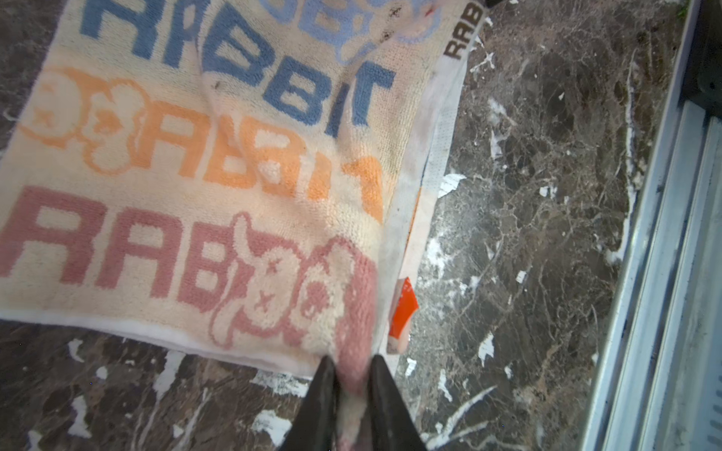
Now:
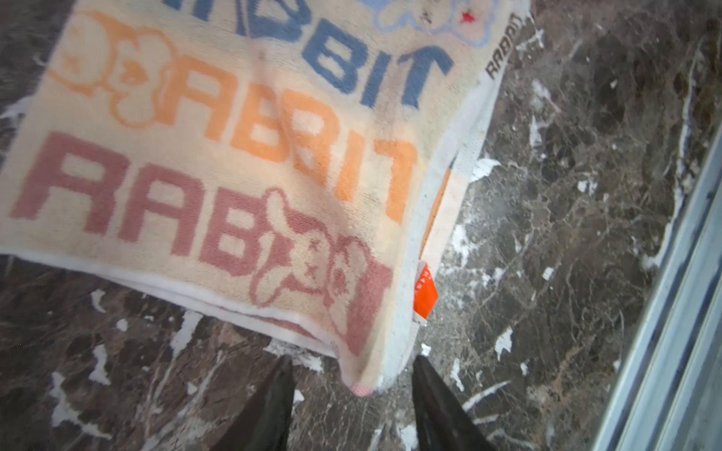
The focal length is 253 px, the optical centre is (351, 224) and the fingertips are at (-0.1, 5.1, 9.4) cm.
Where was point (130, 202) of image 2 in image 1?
[109, 248]
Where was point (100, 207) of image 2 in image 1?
[77, 256]
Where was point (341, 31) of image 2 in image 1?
[304, 66]
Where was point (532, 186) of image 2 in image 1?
[498, 195]
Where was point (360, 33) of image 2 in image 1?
[323, 67]
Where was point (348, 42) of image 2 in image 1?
[312, 76]
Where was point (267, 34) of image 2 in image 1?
[230, 73]
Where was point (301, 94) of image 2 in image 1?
[265, 128]
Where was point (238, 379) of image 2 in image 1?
[226, 415]
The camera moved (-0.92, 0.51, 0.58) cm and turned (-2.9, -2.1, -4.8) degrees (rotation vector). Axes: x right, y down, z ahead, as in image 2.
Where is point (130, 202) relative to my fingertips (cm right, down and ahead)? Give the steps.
Same point in image 1: (109, 248)
Lens distortion: small, but non-square pixels can throw off triangulation
Depth by eye ≈ 13.7 cm
Right of the camera = (x - centre x) * depth / focal length = (130 - 351) * 13.7 / 253 = -12.0 cm
Down from the camera = (y - centre y) * depth / focal length = (202 - 224) * 13.7 / 253 = -1.2 cm
Offset = (right, down, depth) - fingertips = (-12.0, -1.2, 13.7) - (-0.1, 5.1, 9.4) = (-11.9, -6.3, 4.3) cm
If I closed now, would that point be between the fingertips? no
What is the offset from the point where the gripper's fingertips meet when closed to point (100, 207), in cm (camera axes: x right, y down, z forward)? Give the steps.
Same point in image 1: (77, 256)
Lens distortion: small, but non-square pixels can throw off triangulation
Depth by eye ≈ 13.5 cm
Right of the camera = (x - centre x) * depth / focal length = (100 - 351) * 13.5 / 253 = -13.4 cm
Down from the camera = (y - centre y) * depth / focal length = (207 - 224) * 13.5 / 253 = -0.9 cm
Offset = (right, down, depth) - fingertips = (-13.4, -0.9, 13.5) - (-0.1, 5.1, 9.4) = (-13.3, -6.0, 4.1) cm
If I closed now, would that point be between the fingertips? no
